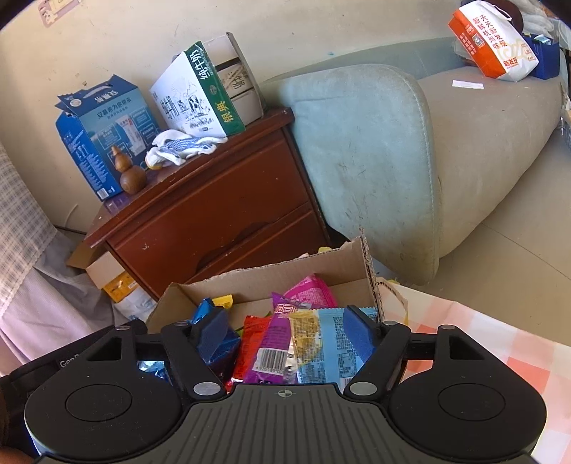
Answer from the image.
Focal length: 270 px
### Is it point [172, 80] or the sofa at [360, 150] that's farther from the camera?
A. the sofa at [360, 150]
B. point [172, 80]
B.

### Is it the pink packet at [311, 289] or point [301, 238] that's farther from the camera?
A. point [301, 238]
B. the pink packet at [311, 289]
A.

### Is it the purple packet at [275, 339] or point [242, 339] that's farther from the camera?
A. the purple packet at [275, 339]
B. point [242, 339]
B.

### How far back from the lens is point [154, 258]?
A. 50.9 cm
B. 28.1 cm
A.

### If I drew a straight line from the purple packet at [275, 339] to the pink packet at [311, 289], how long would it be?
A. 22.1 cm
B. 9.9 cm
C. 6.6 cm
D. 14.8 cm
B.

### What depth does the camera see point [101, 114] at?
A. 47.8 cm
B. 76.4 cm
A.

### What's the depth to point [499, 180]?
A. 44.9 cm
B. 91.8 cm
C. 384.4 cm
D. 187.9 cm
A.

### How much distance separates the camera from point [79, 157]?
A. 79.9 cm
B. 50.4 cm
B.

